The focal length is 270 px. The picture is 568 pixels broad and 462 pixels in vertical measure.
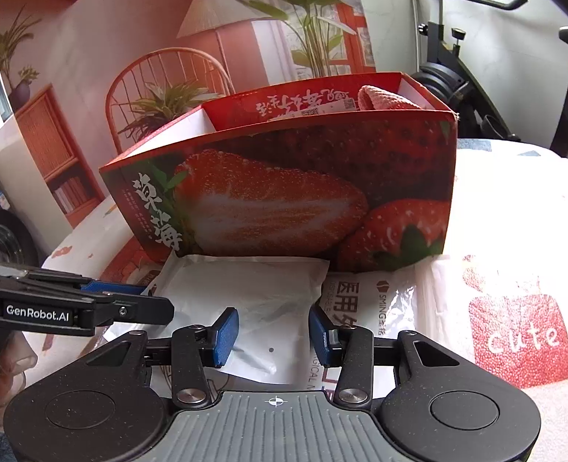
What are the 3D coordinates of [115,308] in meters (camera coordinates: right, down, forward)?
(-0.094, 0.042, 0.128)

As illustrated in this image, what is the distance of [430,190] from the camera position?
158mm

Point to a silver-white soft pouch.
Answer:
(249, 288)

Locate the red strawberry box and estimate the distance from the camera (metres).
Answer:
[285,200], 0.194 metres

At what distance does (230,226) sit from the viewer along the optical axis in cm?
22.5

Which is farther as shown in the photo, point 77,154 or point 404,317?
point 77,154

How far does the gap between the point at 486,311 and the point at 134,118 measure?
934 millimetres

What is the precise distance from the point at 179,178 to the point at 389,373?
201 mm

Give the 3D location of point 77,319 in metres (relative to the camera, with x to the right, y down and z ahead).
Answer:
(-0.100, 0.041, 0.100)

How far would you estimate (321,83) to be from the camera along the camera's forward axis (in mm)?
333

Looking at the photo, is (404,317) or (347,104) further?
(347,104)

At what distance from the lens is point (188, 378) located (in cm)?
6.0

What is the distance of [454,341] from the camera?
14.9 cm

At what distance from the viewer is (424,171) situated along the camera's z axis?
151 millimetres

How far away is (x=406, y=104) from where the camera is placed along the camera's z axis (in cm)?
18.3

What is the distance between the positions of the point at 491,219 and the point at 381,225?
16.0 centimetres

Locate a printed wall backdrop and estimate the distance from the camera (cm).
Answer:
(175, 86), 71.1 cm

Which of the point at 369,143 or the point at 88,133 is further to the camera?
the point at 88,133

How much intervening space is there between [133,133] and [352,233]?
0.826 metres

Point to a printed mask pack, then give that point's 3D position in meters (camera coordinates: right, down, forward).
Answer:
[359, 299], at (0.050, 0.045, 0.173)

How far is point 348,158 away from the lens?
0.162m
